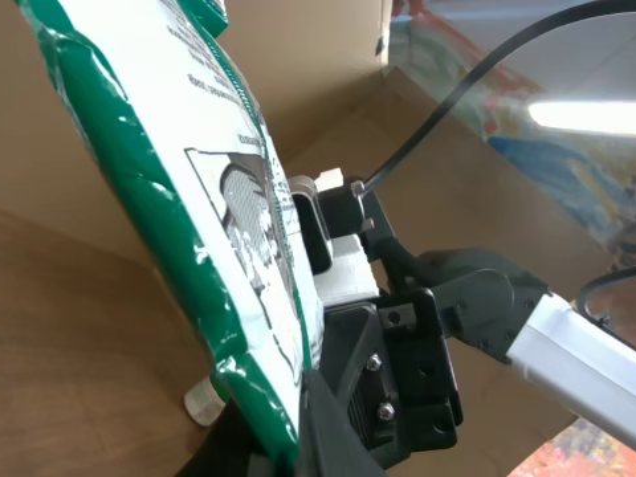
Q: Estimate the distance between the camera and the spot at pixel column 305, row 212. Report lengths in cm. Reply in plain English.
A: Approximately 19.2 cm.
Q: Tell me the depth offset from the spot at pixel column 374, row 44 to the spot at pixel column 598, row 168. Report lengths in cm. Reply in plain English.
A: I'd say 115.2 cm.
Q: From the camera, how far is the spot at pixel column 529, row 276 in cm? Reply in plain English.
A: It's 28.0 cm away.
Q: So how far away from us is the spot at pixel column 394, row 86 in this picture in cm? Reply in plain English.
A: The spot at pixel column 394, row 86 sits about 103.4 cm away.
